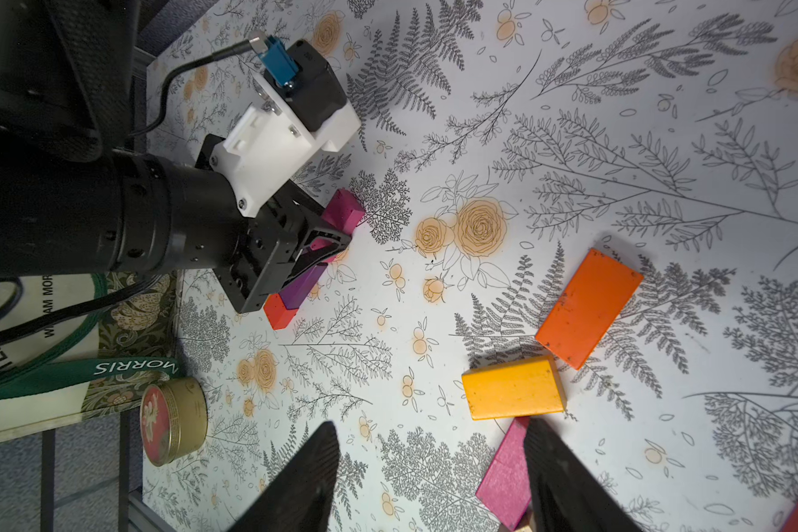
- Need the left-right offset of the magenta block seen at <504, 495> wrt the fingertips. [cm] Use a full sentence.
- Measured left/right from the fingertips, the magenta block seen at <504, 495> sits 4.7cm right.
- How much does the wrist need to advance for the fingertips to be even with the magenta block seen at <504, 495> in cm? Use a full sentence.
- The axial distance from the jaws to the magenta block seen at <504, 495> is 4.8cm.
- What distance is the purple block seen at <295, 299> from the camera at in cm? Use a full sentence.
- The camera's distance to the purple block seen at <295, 299> comes out to 30.1cm.
